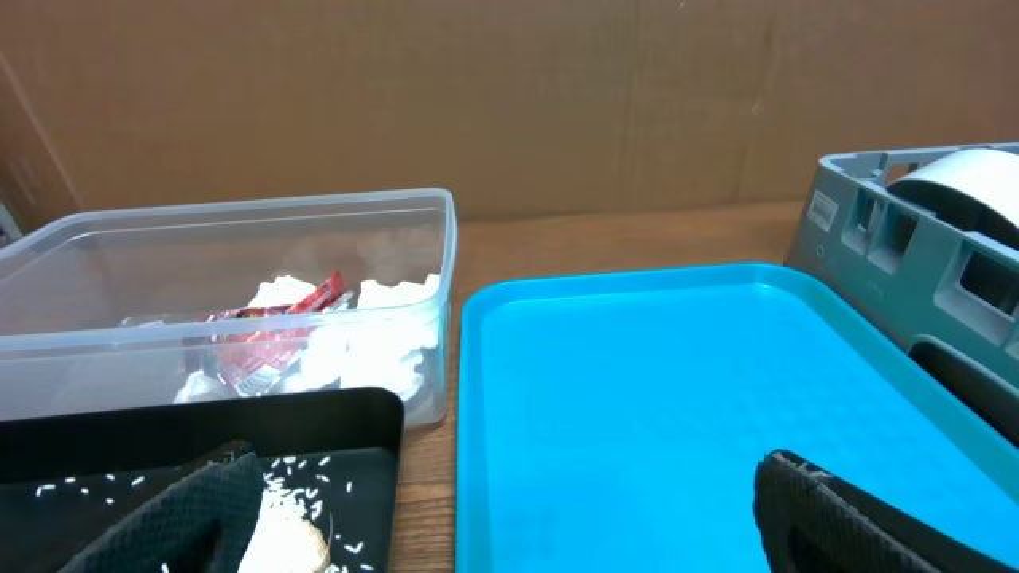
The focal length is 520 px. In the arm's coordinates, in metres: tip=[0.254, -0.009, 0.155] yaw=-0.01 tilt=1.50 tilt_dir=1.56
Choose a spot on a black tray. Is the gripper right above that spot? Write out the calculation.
Black tray: at (341, 424)
Going straight down, the gripper lands: below the picture
Gap right in the picture ≈ -0.104 m
Gap up in the picture ≈ 0.155 m
Picture right, in the arm's axes = (cos(yaw), sin(yaw)) = (cos(-0.01), sin(-0.01)) = (1.000, -0.010)
Picture up, in the arm's axes = (-sin(yaw), cos(yaw)) = (0.010, 1.000)
Move = gap right × picture right + gap up × picture up = -0.104 × (1.000, -0.010) + 0.155 × (0.010, 1.000) = (-0.102, 0.156) m
Goal = tip + move = (0.254, -0.009) + (-0.102, 0.156) = (0.152, 0.147) m
Distance to move = √((-0.102)² + 0.156²) = 0.186 m
Lined up (within 0.02 m)? 0.186 ≥ 0.02, so no
